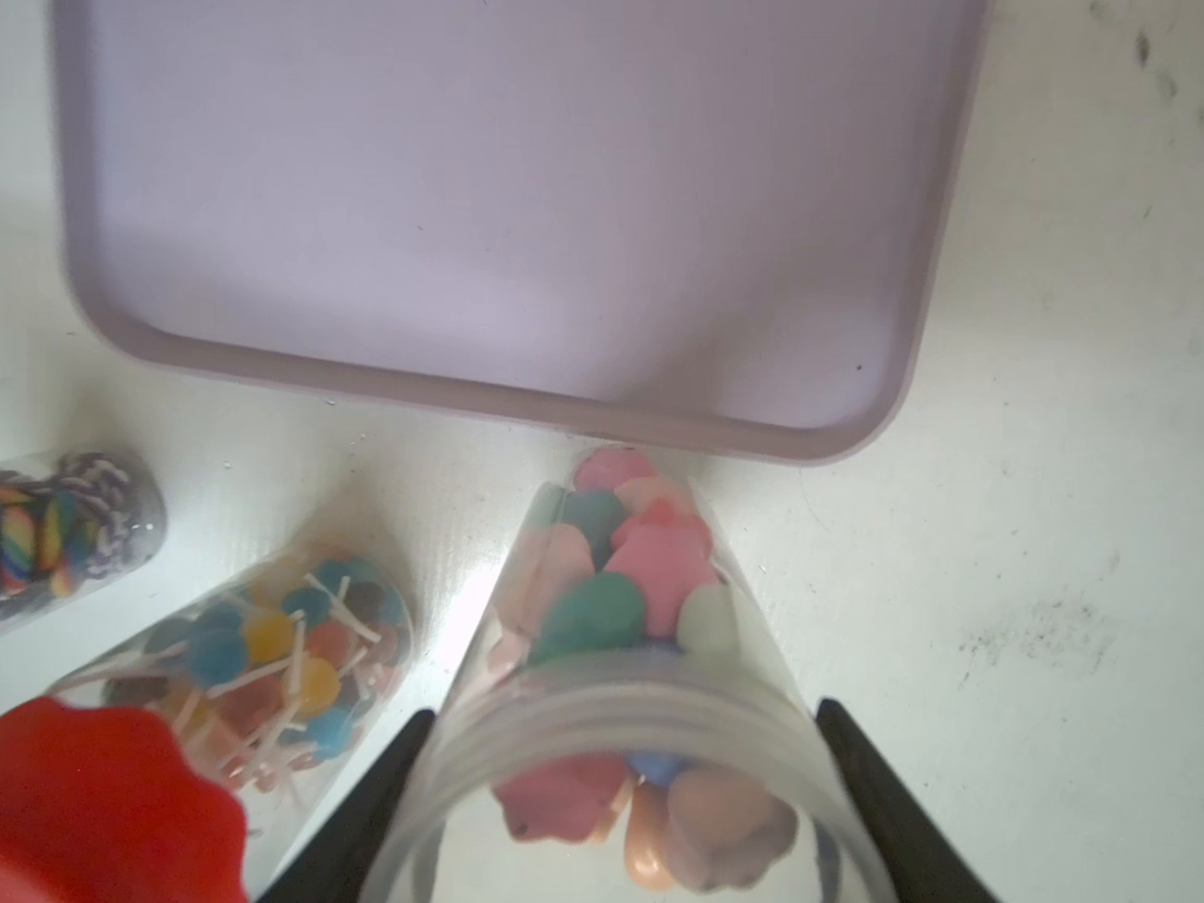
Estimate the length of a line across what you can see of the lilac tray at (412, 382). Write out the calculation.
Physical size ≈ 32.2 cm
Opposite edges: (61, 218), (947, 218)
Size in the image = 947 − 61 = 886 px
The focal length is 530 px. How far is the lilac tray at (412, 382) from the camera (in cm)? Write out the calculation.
Depth = focal length × physical size / size in the image = 530 × 32.2 / 886 = 19.3 cm
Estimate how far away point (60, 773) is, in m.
0.109
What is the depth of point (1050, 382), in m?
0.193
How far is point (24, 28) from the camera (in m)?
0.189
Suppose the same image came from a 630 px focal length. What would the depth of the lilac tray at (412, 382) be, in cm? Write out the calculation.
Depth = focal length × physical size / size in the image = 630 × 32.2 / 886 = 22.9 cm
